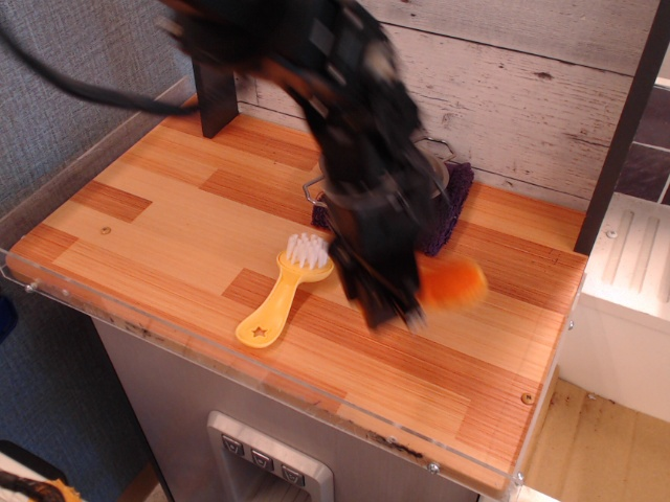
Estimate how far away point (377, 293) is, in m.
0.345
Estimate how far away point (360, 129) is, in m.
0.292
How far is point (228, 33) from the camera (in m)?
0.205
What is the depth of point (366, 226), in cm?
33.1
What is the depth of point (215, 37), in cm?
20.7
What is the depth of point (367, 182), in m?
0.311
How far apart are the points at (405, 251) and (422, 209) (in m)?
0.024
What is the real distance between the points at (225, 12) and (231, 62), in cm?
2.4
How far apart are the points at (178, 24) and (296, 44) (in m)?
0.044
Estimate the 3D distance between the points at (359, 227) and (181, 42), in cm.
13.3
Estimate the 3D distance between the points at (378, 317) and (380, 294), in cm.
1.8
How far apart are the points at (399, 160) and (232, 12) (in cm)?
13.8
